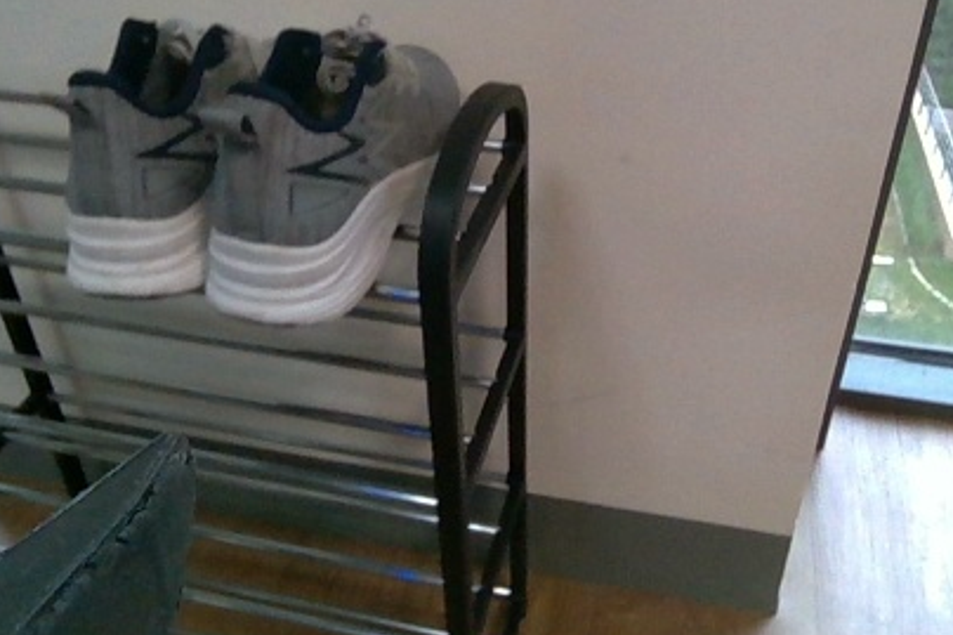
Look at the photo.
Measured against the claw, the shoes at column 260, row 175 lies left.
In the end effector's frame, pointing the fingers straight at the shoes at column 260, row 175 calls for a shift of 129 millimetres left and 124 millimetres down.
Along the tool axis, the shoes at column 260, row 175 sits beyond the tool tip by 336 millimetres.
